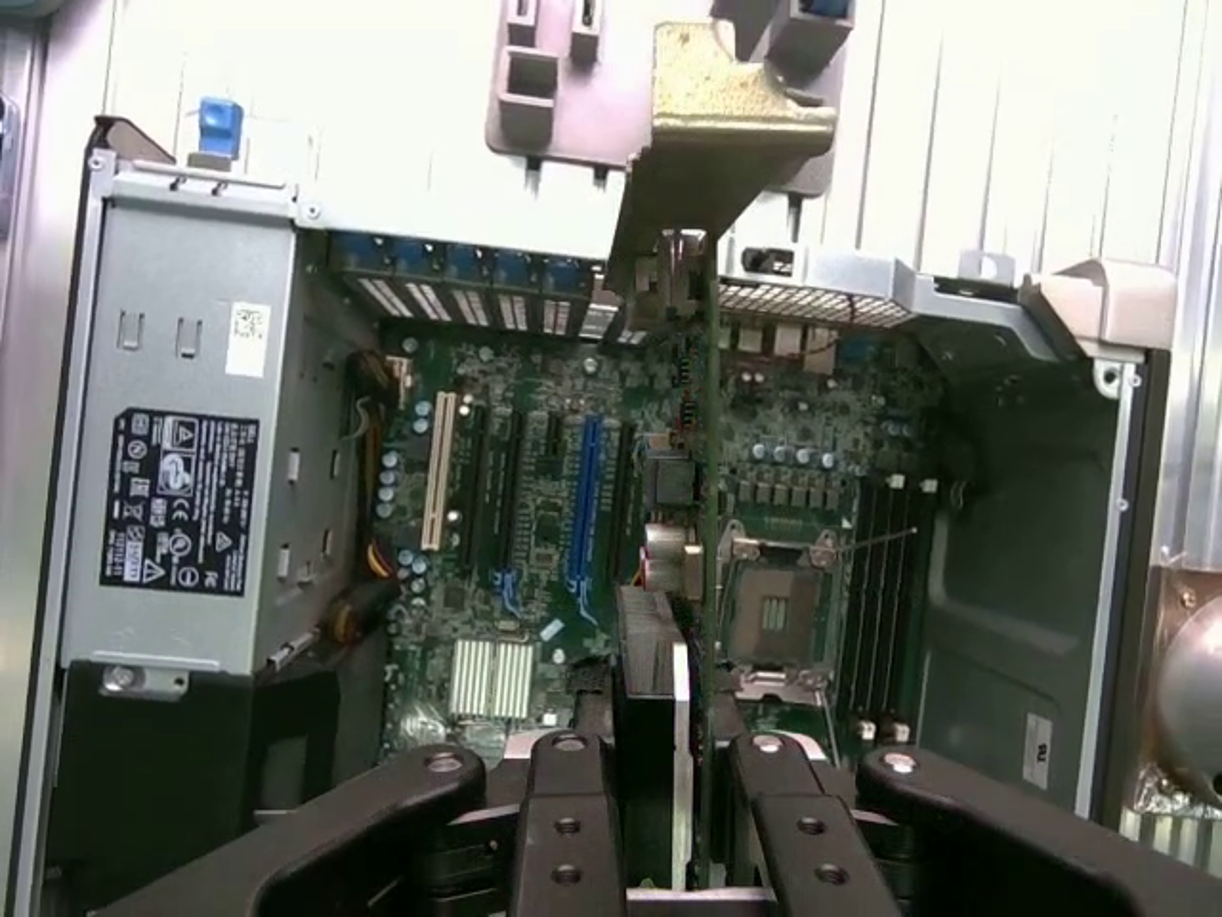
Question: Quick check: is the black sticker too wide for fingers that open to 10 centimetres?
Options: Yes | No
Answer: No

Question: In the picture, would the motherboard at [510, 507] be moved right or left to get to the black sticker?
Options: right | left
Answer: left

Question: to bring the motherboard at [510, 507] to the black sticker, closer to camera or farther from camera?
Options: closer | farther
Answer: closer

